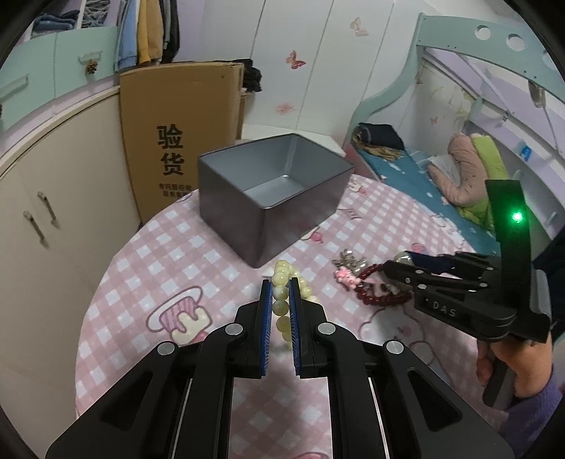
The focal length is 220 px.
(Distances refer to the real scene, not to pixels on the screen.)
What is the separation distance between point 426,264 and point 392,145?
1358mm

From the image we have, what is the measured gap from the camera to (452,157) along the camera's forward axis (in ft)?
3.708

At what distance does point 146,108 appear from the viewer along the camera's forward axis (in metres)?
0.576

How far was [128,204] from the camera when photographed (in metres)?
0.815

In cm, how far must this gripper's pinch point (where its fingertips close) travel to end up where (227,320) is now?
5.3

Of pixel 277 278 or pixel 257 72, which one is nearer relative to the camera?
pixel 277 278

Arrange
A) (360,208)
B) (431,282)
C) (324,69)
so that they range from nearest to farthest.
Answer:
(431,282), (360,208), (324,69)

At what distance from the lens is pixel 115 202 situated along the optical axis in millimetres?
704

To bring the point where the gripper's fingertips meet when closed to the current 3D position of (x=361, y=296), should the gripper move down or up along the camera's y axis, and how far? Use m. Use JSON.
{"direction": "down", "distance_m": 0.022}

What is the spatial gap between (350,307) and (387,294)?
4.3cm

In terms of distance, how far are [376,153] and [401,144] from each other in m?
0.224

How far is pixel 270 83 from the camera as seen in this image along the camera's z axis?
1151mm

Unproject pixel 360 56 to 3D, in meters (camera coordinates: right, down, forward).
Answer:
(0.540, -1.179, 1.002)

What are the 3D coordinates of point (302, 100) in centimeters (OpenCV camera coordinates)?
(15.5, -89.8, 125.0)

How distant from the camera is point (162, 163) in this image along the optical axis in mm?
753

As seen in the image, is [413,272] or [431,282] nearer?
[431,282]

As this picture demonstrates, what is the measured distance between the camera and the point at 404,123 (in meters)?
1.360

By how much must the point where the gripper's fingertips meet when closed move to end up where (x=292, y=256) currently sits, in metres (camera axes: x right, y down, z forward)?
(0.013, -0.015, 0.078)

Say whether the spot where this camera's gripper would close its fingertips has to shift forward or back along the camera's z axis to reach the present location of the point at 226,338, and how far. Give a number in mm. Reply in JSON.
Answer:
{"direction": "back", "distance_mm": 62}

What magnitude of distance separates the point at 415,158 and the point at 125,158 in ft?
6.285

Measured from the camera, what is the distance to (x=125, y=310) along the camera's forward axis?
0.135 meters

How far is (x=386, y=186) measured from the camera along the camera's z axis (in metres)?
0.358

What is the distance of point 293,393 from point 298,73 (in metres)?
1.510

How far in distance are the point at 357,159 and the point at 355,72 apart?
0.631 meters

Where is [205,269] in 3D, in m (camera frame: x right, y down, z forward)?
(-0.063, 0.030, 0.179)

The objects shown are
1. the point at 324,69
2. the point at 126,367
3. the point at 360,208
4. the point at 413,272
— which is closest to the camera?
the point at 126,367
